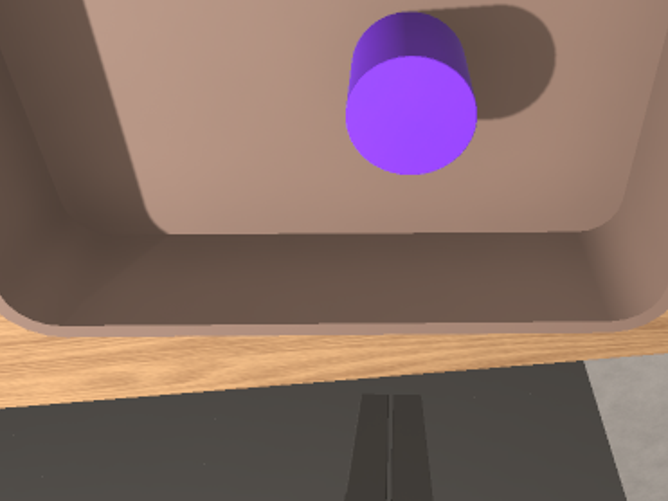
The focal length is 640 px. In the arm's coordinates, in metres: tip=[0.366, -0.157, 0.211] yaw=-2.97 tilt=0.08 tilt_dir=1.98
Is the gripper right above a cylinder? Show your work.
Cylinder: at (409, 94)
Going straight down, the gripper lands at: (390, 100)
Error right in the picture ≈ 0.006 m
Error up in the picture ≈ 0.002 m
Picture right, in the arm's axes = (cos(yaw), sin(yaw)) = (cos(-2.97), sin(-2.97)) = (-0.985, -0.171)
Picture up, in the arm's axes = (-sin(yaw), cos(yaw)) = (0.171, -0.985)
Move = error right × picture right + error up × picture up = 0.006 × (-0.985, -0.171) + 0.002 × (0.171, -0.985) = (-0.006, -0.003) m
Target = tip + move = (0.366, -0.157) + (-0.006, -0.003) = (0.360, -0.160) m
Distance to move = √((-0.006)² + (-0.003)²) = 0.007 m
Lined up (within 0.02 m)? 0.007 < 0.02, so yes
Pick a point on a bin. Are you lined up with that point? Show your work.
Bin: at (233, 20)
Going straight down, the gripper lands at: (390, 100)
Error right in the picture ≈ -0.062 m
Error up in the picture ≈ 0.012 m
Picture right, in the arm's axes = (cos(yaw), sin(yaw)) = (cos(-2.97), sin(-2.97)) = (-0.985, -0.171)
Picture up, in the arm's axes = (-sin(yaw), cos(yaw)) = (0.171, -0.985)
Move = error right × picture right + error up × picture up = -0.062 × (-0.985, -0.171) + 0.012 × (0.171, -0.985) = (0.063, -0.001) m
Target = tip + move = (0.366, -0.157) + (0.063, -0.001) = (0.429, -0.158) m
Distance to move = √(0.063² + (-0.001)²) = 0.063 m
Lined up (within 0.02 m)? 0.063 ≥ 0.02, so no
